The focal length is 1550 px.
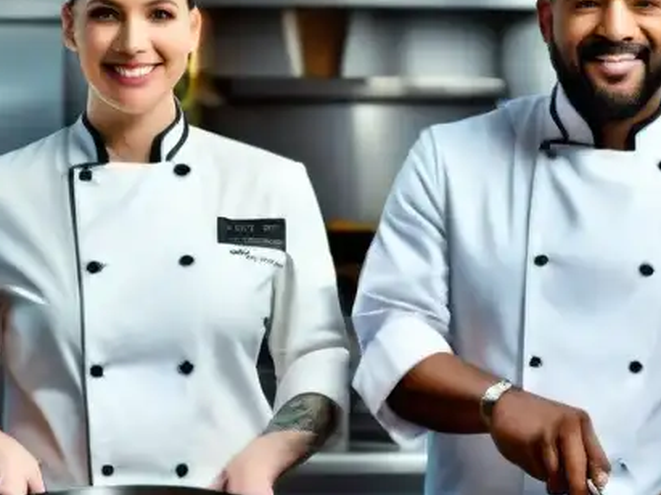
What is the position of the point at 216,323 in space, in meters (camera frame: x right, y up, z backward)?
(-0.18, -0.12, -2.45)

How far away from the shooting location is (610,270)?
241 centimetres

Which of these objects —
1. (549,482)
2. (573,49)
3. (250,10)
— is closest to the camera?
(549,482)

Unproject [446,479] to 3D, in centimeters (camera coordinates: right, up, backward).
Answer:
(19, -38, -251)

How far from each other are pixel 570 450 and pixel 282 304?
2.28 ft

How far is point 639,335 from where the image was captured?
7.82ft

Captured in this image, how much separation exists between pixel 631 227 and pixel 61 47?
7.00 ft

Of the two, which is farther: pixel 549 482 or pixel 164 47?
pixel 164 47

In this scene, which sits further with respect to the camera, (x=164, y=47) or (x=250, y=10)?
(x=250, y=10)

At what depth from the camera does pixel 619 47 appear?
2260 mm

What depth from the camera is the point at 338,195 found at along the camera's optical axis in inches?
170

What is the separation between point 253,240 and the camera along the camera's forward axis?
247 centimetres

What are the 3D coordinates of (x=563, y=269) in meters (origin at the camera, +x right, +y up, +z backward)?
(0.36, -0.03, -2.42)

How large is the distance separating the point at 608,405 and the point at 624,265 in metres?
0.22

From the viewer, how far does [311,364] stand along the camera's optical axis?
235 cm

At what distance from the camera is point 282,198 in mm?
2504

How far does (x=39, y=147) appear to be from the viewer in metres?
2.56

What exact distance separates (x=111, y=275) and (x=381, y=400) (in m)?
0.48

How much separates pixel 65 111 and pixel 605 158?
2.09m

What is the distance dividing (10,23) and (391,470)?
1601mm

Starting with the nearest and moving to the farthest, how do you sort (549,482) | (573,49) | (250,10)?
(549,482) → (573,49) → (250,10)

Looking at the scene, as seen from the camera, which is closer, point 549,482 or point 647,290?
point 549,482

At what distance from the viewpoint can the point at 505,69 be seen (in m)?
4.26
